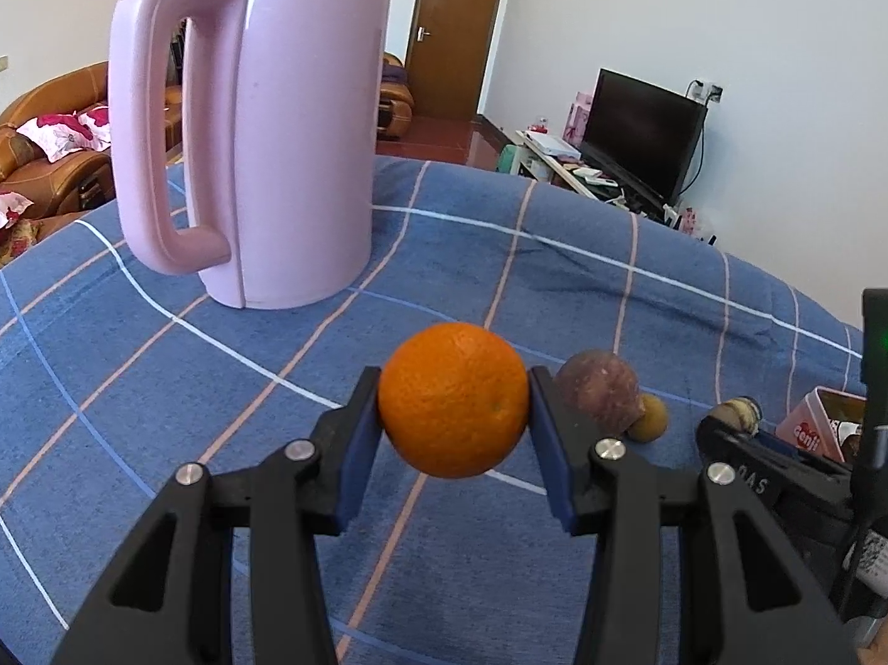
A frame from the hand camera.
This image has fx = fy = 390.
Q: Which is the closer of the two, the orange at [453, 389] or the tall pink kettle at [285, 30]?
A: orange
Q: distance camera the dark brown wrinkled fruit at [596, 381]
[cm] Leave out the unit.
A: 16.5
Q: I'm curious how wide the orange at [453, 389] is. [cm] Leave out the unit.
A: 4.1
